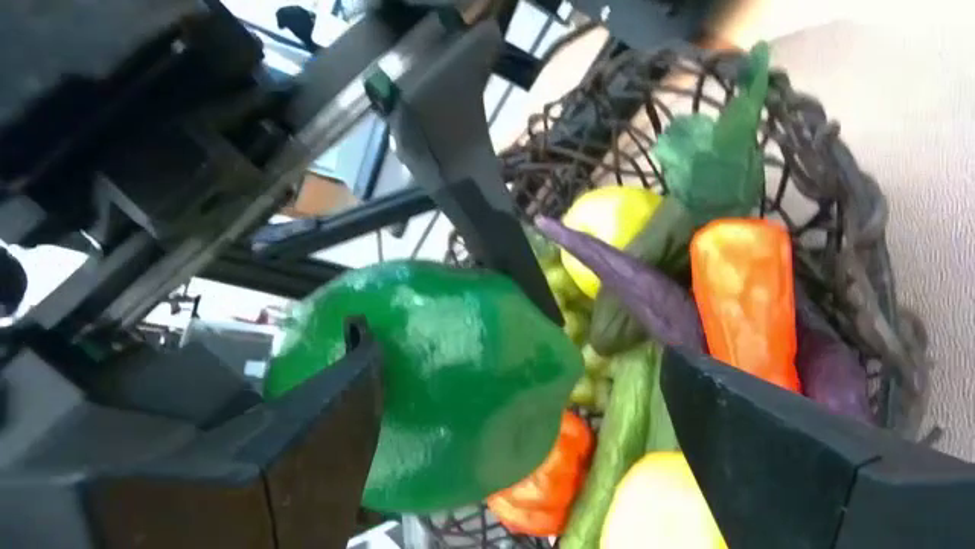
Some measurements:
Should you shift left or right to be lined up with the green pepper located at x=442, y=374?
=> Left, judging by the image.
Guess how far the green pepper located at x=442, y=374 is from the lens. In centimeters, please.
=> It's about 11.0 centimetres away.
